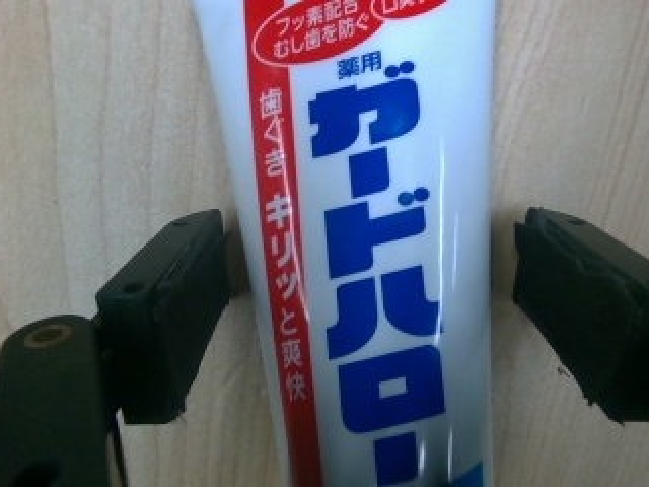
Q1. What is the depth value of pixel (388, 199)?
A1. It's 7.4 cm away.

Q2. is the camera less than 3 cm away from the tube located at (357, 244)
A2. No

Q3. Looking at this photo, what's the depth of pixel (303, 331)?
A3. That's 7.8 cm.

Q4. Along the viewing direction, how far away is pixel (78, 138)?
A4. 10.3 cm from the camera.

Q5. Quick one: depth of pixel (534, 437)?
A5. 10.6 cm from the camera.

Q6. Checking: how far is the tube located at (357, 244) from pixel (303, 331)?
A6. My estimate is 1.8 cm.

